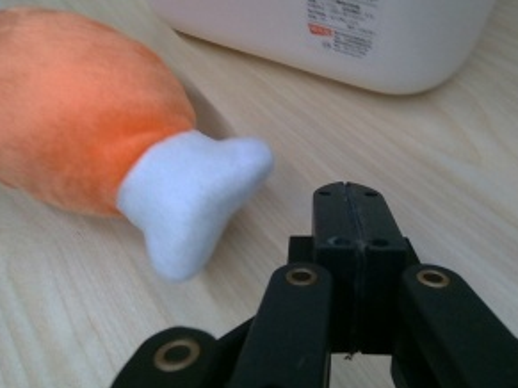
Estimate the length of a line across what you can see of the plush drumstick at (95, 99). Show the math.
True size ≈ 6.4 cm
Edge pixels: (38, 199), (129, 40)
Size in the image = √((129 - 38)² + (199 - 40)²) = 183 px
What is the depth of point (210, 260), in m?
0.146
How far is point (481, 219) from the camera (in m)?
0.149
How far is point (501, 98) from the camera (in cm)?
17.7
